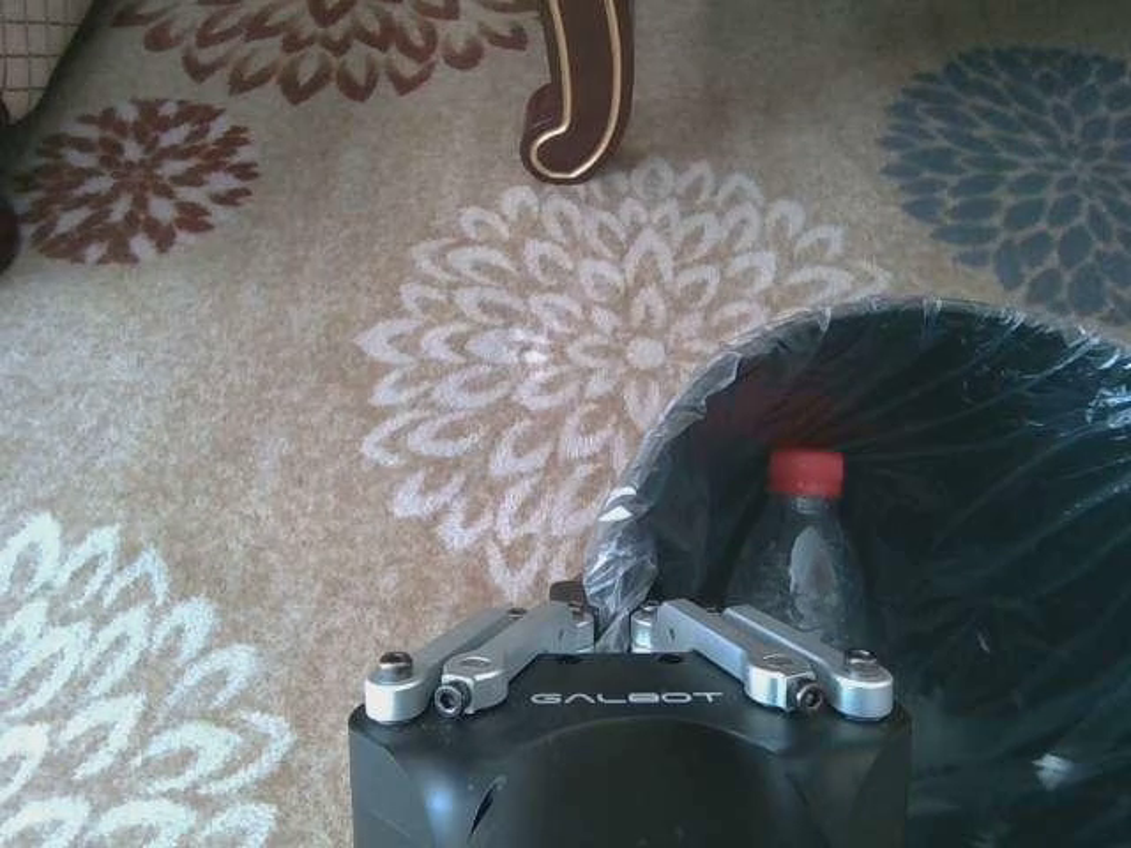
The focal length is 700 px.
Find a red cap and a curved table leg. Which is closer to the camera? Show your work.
Red cap: at (803, 472), depth ~ 24.5 cm
Curved table leg: at (578, 113), depth ~ 58.5 cm
Depths: 24.5 < 58.5
Closer to the camera: red cap
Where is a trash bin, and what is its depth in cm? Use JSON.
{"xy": [979, 419], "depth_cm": 23.5}
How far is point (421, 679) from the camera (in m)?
0.130
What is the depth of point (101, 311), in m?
0.578
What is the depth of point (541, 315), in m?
0.578
